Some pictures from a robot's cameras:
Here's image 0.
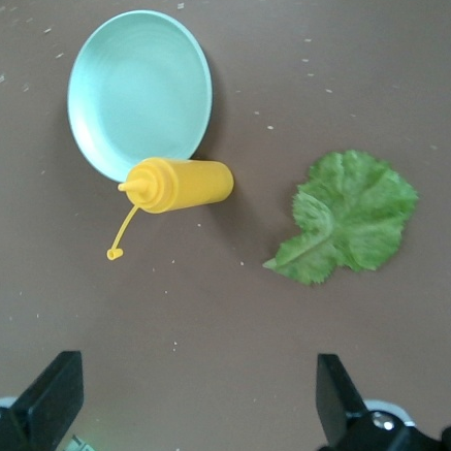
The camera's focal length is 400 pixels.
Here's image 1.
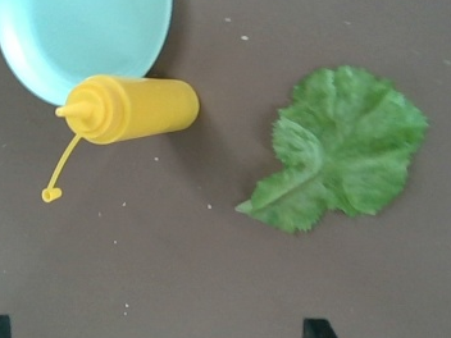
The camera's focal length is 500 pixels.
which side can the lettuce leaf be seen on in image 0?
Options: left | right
right
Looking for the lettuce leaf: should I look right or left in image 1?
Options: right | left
right
